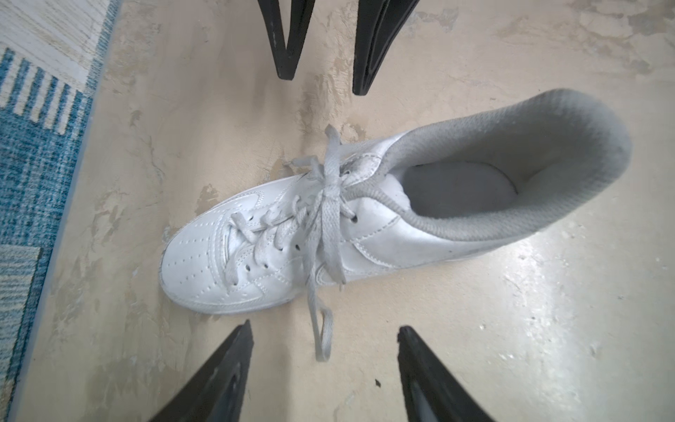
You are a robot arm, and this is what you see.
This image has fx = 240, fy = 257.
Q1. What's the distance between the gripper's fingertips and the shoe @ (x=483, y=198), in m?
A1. 0.137

